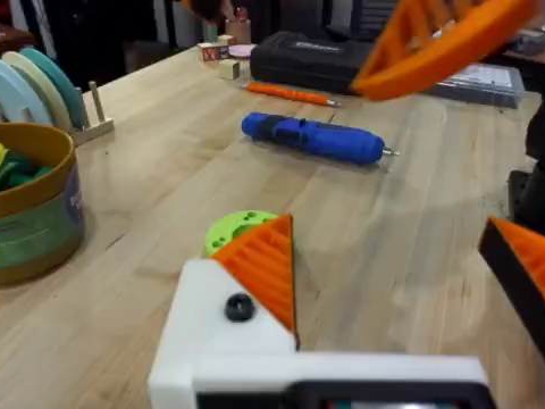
Teleop here, how wide is the blue screwdriver at (313, 135) so I can set the jaws? Roughly is fine.
Answer:
Approximately 2 inches.
How long would the blue screwdriver at (313, 135) be if I held it up to a ruler? Roughly is fine.
Answer:
Approximately 9 inches.
Tell me how far it is between the blue screwdriver at (313, 135) and the bucket at (7, 205). Roughly is fine.
Answer:
Approximately 14 inches.
What's the range from the camera to the bucket at (7, 205)? Roughly is fine.
Answer:
Approximately 12 inches.
